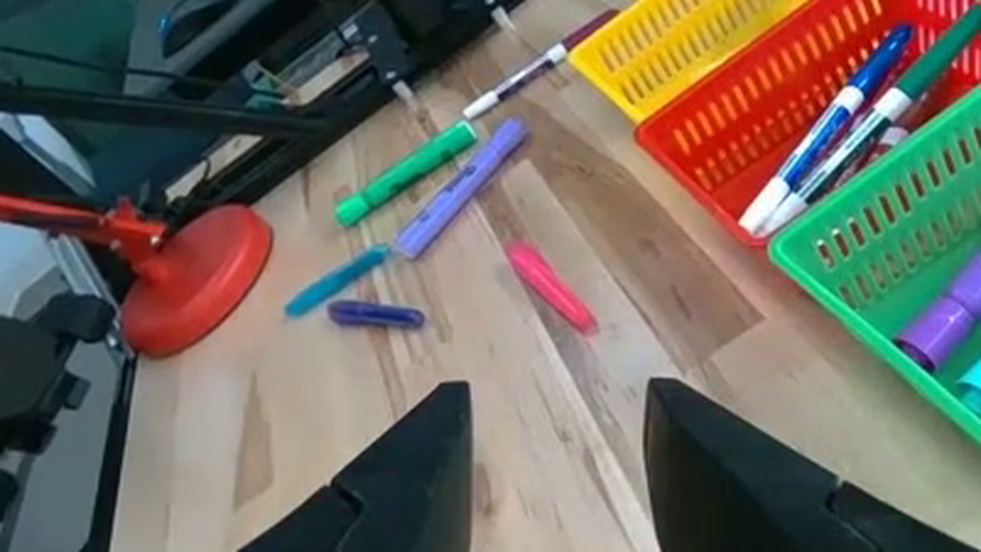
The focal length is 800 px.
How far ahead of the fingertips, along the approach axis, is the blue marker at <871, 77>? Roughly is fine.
About 28 cm, forward only.

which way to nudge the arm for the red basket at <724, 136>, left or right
Easy: right.

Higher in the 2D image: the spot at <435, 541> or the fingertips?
In the 2D image, the fingertips appear higher than the spot at <435, 541>.

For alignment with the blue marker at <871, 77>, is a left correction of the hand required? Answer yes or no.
no

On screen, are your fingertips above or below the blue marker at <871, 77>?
In the image, the fingertips are below the blue marker at <871, 77>.

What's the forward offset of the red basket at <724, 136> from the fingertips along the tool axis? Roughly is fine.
About 30 cm along the axis.

